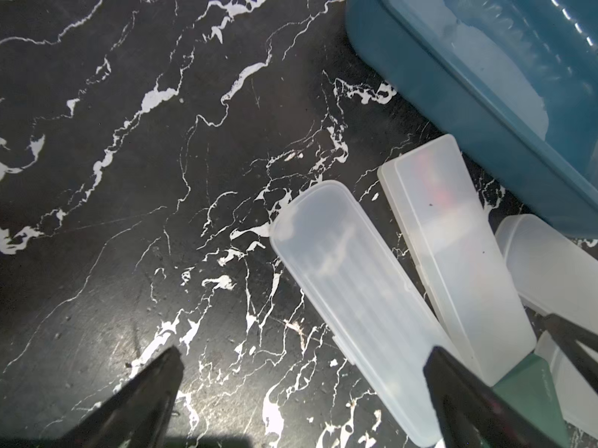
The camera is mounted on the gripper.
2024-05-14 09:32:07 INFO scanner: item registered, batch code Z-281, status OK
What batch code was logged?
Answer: The logged batch code is Z-281.
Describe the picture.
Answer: Several translucent, whitish plastic cases or lids lie beside a blue plastic container on a black, white-veined marble-look surface, with dark gripper fingers at the bottom.
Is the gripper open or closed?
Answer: The gripper is open.
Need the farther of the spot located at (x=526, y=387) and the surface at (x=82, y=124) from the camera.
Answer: the spot located at (x=526, y=387)
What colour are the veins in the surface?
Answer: White
